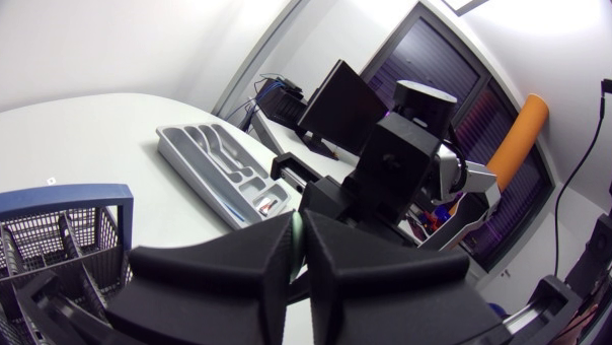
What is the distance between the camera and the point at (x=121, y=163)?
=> The depth is 37.3 cm.
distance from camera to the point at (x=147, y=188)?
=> The depth is 37.9 cm.
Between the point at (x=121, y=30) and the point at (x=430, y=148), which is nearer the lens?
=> The point at (x=430, y=148) is nearer.
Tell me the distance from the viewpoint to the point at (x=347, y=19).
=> Its depth is about 142.3 cm.
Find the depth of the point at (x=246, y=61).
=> Close to 67.5 cm.
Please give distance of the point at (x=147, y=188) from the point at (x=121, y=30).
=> approx 52.1 cm
